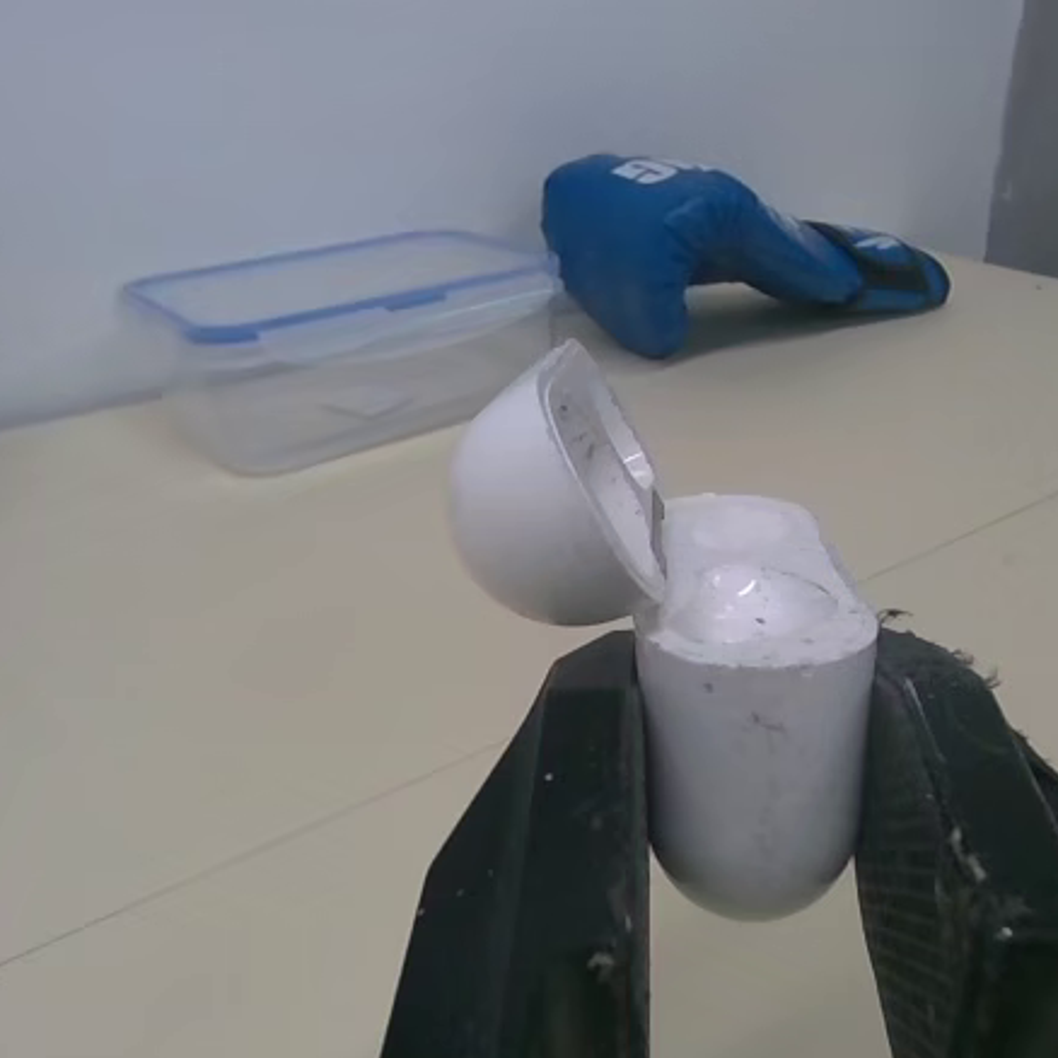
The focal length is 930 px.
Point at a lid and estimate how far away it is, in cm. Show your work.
Position in the image: (554, 501)
Endpoints: (496, 400), (614, 616)
Span in pixels = √((614 − 496)² + (616 − 400)²) = 246 px
Real span ≈ 2.0 cm
Depth = focal length × real span / span in pixels = 930 × 2.0 / 246 = 7.6 cm
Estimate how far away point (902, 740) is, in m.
0.072
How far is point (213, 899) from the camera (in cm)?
23.3
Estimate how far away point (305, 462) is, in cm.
47.0
